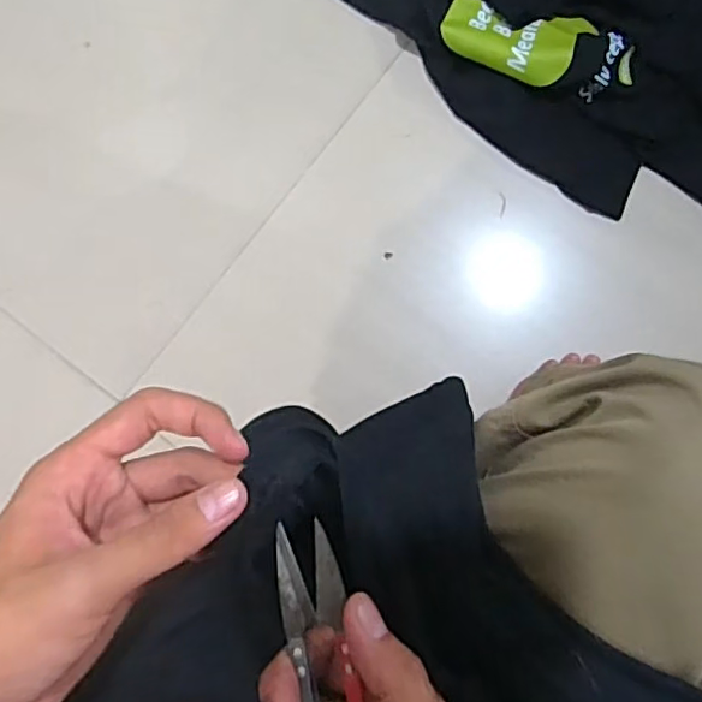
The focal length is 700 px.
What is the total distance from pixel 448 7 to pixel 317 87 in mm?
172

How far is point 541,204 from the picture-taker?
749 mm

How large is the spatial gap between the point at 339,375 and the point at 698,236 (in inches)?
16.68

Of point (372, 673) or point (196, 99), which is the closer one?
point (372, 673)

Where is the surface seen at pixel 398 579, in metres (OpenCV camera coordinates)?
(0.022, 0.092, 0.298)

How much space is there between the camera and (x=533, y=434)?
32.6 cm

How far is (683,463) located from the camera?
0.813 ft

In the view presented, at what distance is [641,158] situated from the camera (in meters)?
0.73

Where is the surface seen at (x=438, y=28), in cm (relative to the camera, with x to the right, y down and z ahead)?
(9.7, -35.1, 72.3)

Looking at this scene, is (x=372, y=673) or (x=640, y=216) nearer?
(x=372, y=673)

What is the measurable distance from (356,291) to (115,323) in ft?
0.88

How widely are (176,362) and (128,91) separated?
33.0cm

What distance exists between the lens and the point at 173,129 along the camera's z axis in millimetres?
836

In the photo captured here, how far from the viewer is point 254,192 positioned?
79.9 centimetres

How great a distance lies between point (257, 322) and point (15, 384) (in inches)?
10.60

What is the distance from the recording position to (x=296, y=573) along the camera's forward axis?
0.919 ft

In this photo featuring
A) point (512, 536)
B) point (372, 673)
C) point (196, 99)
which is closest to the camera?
point (372, 673)

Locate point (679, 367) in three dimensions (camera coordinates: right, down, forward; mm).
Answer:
(135, 6, 273)

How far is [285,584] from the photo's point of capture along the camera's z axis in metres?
0.28

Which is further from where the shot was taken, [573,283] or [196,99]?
[196,99]

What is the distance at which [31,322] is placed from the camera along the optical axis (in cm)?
81.7

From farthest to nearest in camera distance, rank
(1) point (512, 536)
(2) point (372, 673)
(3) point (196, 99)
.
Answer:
1. (3) point (196, 99)
2. (1) point (512, 536)
3. (2) point (372, 673)

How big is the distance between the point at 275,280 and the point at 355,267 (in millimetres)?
89
